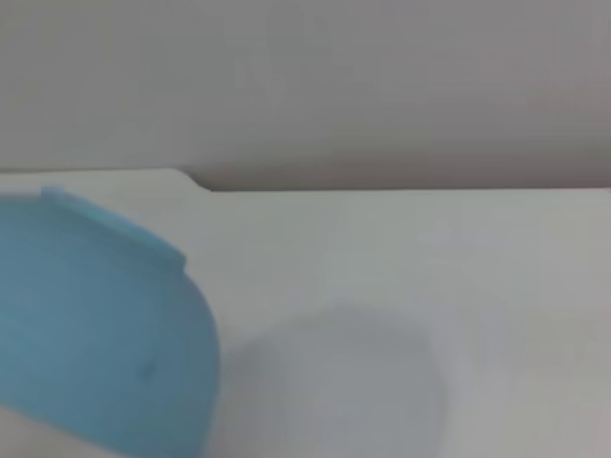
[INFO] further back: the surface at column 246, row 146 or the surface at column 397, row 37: the surface at column 246, row 146
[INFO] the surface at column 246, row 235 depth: 61 cm
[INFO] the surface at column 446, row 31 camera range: 51 cm
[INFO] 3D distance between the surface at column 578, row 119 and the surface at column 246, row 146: 22 cm
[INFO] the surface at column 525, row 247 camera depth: 52 cm
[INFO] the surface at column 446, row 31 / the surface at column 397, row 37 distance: 3 cm
